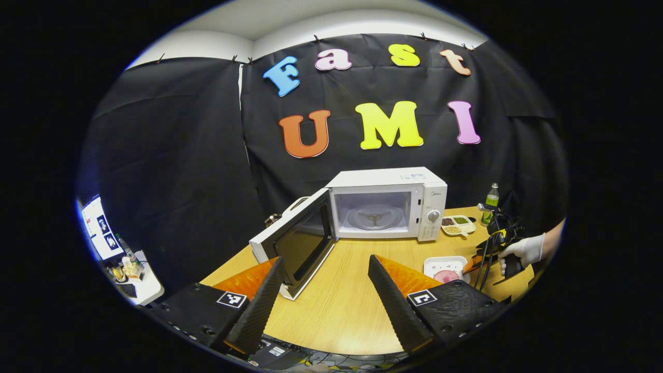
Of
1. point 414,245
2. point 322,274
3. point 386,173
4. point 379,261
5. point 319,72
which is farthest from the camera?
point 319,72

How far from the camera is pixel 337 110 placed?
33.11 inches

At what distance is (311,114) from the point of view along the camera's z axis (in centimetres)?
86.9

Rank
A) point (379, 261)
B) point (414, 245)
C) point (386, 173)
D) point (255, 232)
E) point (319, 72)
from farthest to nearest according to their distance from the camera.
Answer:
point (255, 232)
point (319, 72)
point (386, 173)
point (414, 245)
point (379, 261)

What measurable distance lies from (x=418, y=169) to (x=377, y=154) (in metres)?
0.266

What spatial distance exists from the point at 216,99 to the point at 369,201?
1158 millimetres

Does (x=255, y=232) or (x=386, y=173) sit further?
(x=255, y=232)

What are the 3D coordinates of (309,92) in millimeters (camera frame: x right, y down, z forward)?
(-126, -667, 835)

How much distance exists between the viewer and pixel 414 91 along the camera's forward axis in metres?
0.704

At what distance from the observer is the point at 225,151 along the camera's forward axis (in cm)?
84.2

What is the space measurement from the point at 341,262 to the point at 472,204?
89.7 centimetres

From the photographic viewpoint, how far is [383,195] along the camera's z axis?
666 mm

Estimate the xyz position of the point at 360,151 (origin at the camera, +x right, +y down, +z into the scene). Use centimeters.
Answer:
(16.4, -24.5, 87.8)

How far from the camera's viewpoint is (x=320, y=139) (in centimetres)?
89.6

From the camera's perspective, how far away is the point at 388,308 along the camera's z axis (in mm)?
81

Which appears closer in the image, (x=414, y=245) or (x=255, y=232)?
(x=414, y=245)

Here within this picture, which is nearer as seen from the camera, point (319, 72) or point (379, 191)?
point (379, 191)

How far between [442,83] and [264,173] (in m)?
1.296

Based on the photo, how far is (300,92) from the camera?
84.3cm

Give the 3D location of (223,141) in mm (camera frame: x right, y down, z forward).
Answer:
(-659, -340, 826)

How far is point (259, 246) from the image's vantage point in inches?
10.80

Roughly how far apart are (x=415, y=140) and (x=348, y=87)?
1.697 feet

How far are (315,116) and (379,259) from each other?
3.044 ft
